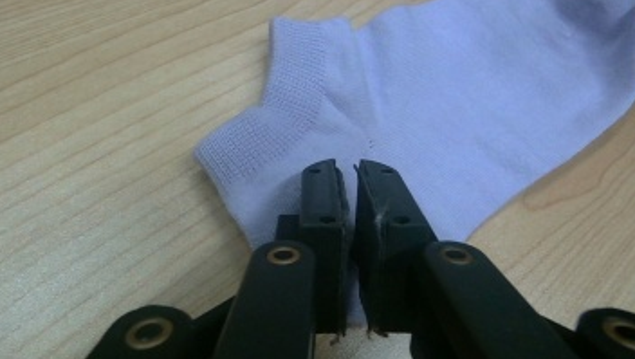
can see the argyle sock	false
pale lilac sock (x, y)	[468, 101]
